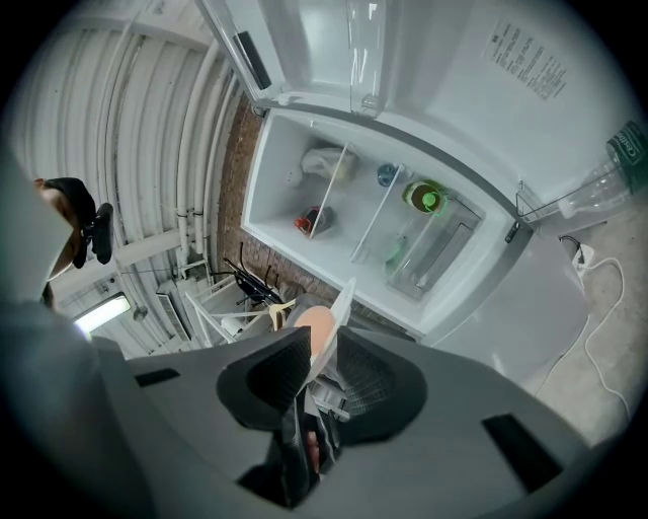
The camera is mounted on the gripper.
the spot at pixel <337, 262> compared to the spot at pixel <388, 253>, nearer:
The spot at pixel <337, 262>
the spot at pixel <425, 197> camera distance:
14.7 in
the spot at pixel <196, 174> depth from viewpoint:
37.7 in
measured depth of the spot at pixel <368, 157>:
21.8 in
closer to viewer the spot at pixel <346, 132> vs the spot at pixel <235, 208>:
The spot at pixel <346, 132>
